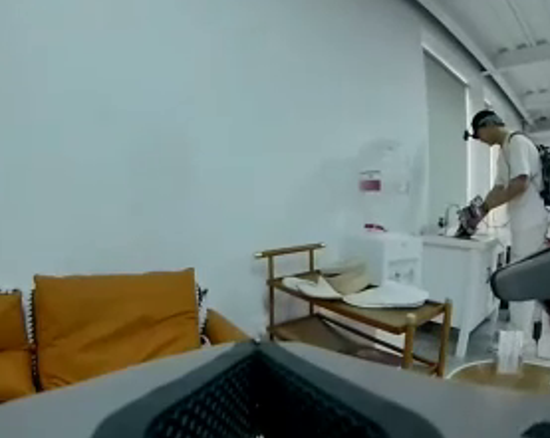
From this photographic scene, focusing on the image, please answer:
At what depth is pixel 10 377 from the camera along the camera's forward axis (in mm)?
618

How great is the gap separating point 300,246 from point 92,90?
3.626ft

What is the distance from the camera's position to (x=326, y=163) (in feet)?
5.304

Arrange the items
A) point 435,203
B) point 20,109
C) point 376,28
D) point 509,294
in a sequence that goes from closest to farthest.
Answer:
point 509,294 < point 20,109 < point 376,28 < point 435,203

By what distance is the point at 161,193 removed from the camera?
3.622ft

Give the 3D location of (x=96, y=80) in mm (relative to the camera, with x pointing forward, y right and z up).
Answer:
(921, -656, 508)

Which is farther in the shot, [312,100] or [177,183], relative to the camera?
[312,100]

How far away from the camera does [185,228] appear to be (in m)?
1.172

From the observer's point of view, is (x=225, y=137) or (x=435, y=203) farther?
(x=435, y=203)

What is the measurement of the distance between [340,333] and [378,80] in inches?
64.86

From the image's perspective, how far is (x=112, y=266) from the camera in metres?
1.005

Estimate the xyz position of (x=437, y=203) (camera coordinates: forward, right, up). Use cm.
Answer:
(286.6, 165.3, 14.1)

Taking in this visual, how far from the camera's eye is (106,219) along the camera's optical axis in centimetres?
98.5

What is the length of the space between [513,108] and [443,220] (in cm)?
385.0

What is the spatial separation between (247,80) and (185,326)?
42.55 inches

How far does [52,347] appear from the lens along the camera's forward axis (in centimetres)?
72.1

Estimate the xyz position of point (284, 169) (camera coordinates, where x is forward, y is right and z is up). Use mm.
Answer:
(1452, 50, 243)

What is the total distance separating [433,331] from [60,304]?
2.577 meters

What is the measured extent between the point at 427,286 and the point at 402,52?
183.6cm

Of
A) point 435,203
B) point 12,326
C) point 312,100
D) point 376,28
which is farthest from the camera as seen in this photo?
point 435,203

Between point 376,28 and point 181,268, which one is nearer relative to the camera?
point 181,268

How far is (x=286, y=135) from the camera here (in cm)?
144.6

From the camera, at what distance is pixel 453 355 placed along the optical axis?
1.882 m
